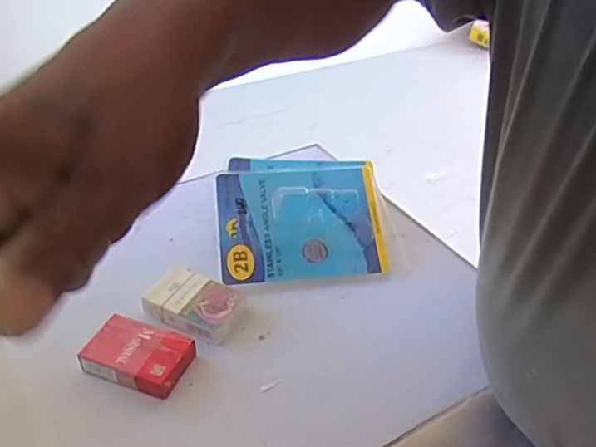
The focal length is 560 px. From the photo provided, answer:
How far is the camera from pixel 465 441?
460 mm

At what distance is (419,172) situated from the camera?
2349 mm

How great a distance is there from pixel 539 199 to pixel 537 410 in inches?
5.74

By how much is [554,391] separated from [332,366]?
232 millimetres

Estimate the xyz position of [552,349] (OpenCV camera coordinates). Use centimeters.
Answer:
(14.4, 7.1, 31.7)

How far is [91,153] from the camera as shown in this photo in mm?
188

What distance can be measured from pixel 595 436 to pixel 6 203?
0.300 metres

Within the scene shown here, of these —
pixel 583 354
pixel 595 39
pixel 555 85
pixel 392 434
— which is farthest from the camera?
pixel 392 434

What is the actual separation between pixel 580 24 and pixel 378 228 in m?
0.412

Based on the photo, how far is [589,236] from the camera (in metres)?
0.264

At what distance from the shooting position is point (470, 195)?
215.0cm

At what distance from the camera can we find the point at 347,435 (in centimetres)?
46.3

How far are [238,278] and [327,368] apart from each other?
0.459ft

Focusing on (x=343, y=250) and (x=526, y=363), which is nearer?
(x=526, y=363)

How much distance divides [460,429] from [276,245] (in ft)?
0.861

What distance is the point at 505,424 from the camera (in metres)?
0.466

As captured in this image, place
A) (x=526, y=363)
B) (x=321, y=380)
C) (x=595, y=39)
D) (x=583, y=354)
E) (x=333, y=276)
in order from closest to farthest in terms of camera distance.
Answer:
(x=595, y=39), (x=583, y=354), (x=526, y=363), (x=321, y=380), (x=333, y=276)

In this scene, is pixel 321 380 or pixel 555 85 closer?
pixel 555 85

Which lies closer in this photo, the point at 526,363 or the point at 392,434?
the point at 526,363

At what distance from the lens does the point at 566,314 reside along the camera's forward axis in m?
0.297

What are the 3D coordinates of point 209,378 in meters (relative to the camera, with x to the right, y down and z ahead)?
(-0.081, 0.141, 0.508)

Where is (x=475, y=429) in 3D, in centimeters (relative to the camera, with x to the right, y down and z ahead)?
(14.9, 17.3, 46.8)

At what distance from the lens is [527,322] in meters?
0.334
